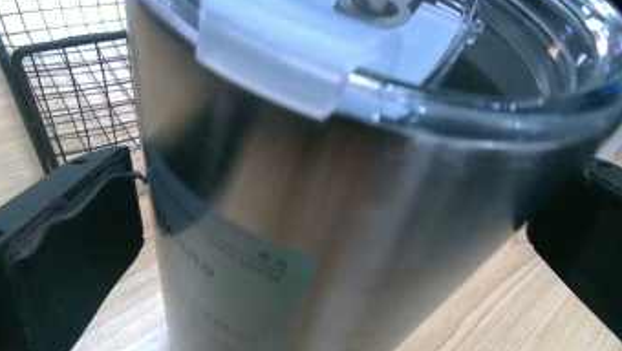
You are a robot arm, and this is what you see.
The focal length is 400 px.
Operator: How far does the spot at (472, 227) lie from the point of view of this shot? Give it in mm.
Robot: Roughly 58 millimetres.
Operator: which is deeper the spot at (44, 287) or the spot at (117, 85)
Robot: The spot at (117, 85) is further away.
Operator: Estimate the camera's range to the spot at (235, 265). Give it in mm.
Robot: Close to 68 millimetres.
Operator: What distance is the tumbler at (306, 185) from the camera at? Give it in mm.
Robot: About 50 millimetres.
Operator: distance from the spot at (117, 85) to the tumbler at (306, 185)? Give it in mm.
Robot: My estimate is 270 millimetres.
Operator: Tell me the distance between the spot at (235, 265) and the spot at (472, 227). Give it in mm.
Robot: It comes to 39 millimetres.
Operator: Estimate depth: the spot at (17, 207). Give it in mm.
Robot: It's about 64 millimetres away.
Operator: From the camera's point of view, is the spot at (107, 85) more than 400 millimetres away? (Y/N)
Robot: N
